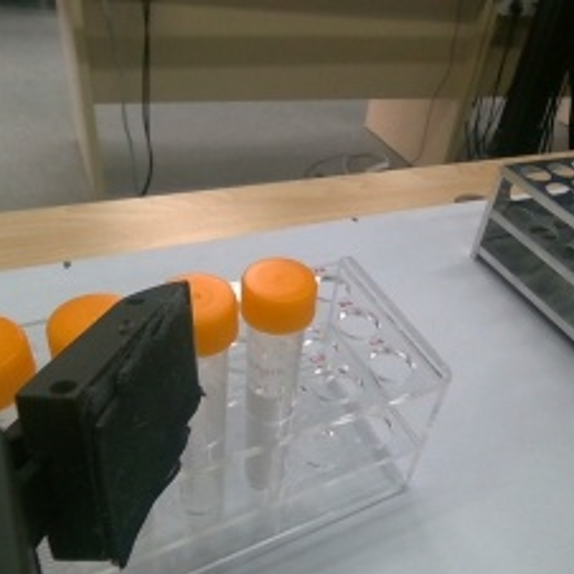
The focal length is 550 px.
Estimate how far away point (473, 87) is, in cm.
174.3
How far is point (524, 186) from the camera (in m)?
0.346
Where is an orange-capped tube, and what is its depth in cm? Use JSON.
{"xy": [80, 311], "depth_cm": 11.8}
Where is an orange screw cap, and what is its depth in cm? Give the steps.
Position in the image: (214, 303)
Edge pixels: (200, 275), (223, 348)
Size in the image = √((223 − 200)² + (348 − 275)²) = 77 px
Actual size ≈ 2.0 cm
Depth = focal length × actual size / size in the image = 550 × 2.0 / 77 = 14.3 cm
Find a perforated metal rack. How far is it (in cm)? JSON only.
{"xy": [570, 252], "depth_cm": 33.4}
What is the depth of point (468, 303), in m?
0.360
